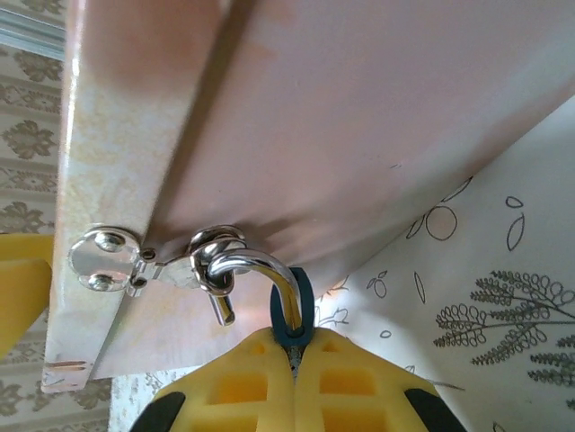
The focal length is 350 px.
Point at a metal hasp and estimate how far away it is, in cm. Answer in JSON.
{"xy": [109, 260], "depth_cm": 6.9}
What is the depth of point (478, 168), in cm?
8.5
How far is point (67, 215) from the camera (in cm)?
6.0
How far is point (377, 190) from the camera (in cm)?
8.3
